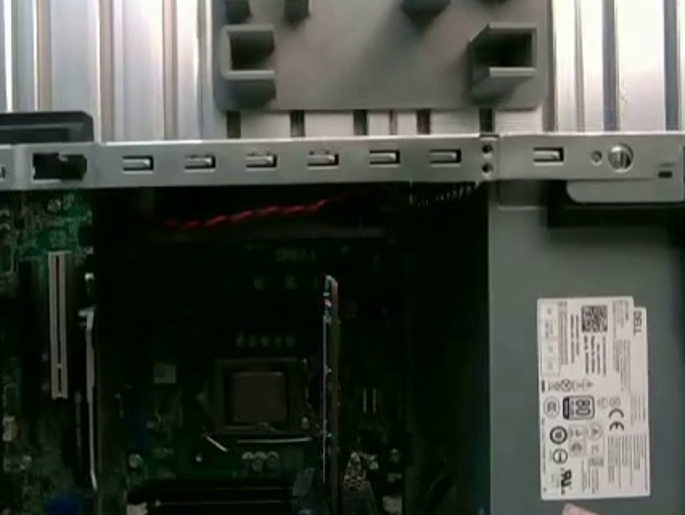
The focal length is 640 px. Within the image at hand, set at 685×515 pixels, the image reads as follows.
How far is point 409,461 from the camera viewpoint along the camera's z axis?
398mm

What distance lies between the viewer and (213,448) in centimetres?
38.2

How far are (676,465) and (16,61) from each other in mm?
406

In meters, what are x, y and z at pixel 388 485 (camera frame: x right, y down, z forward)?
(0.027, 0.138, 0.391)

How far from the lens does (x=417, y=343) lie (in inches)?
15.48

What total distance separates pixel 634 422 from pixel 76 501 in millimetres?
309

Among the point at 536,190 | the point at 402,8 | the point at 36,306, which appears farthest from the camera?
the point at 402,8

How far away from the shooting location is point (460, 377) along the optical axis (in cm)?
29.4

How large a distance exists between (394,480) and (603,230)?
21.3cm

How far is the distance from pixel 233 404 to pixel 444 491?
0.135 metres

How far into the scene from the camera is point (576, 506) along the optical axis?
0.254 meters

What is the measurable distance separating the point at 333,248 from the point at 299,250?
0.020 m

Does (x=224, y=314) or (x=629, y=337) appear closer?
(x=629, y=337)

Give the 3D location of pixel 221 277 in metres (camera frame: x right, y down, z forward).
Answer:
(-0.073, 0.012, 0.380)

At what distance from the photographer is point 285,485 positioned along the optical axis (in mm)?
384

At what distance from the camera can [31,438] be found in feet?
1.215

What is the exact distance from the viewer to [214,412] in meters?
0.378

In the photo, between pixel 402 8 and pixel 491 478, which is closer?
pixel 491 478

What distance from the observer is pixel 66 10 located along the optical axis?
37.9 centimetres

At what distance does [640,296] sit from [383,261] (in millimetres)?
163

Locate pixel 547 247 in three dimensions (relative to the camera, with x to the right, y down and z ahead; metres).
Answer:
(0.078, -0.004, 0.250)

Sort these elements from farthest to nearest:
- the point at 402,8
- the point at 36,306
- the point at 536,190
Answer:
the point at 402,8
the point at 36,306
the point at 536,190

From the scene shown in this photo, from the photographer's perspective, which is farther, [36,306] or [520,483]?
[36,306]
